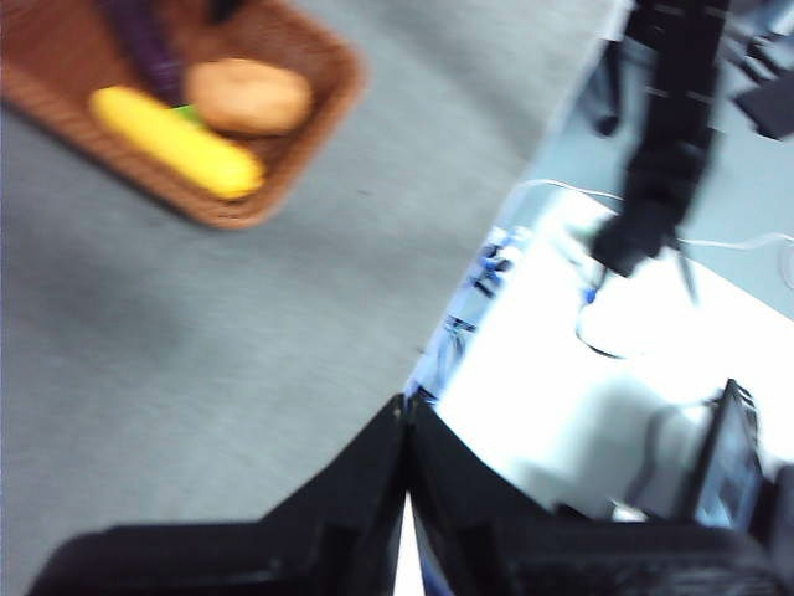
Please estimate how far the potato at (x=238, y=96) lies from the purple eggplant at (x=139, y=30).
A. 1.3 in
B. 2.4 in
C. 4.3 in
D. 0.7 in
C. 4.3 in
Find the true width of the potato.
A. 8.6 in
B. 3.9 in
C. 5.8 in
D. 2.7 in
D. 2.7 in
From end to end, how long is the potato?
A. 2.1 in
B. 1.0 in
C. 9.1 in
D. 4.4 in
D. 4.4 in
Tell me the distance from the viewpoint to the brown wicker basket.
A. 41.3 in
B. 19.6 in
B. 19.6 in
what depth is the purple eggplant at
A. 10.0 in
B. 19.8 in
C. 5.0 in
D. 39.6 in
B. 19.8 in
